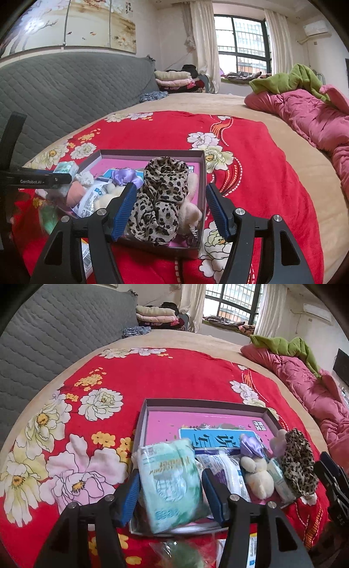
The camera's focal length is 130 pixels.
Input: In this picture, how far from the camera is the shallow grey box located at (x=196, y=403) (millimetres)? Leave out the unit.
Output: 262
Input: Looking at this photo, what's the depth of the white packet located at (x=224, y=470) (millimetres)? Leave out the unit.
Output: 149
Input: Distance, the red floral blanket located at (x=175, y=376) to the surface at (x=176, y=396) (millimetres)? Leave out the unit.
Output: 100
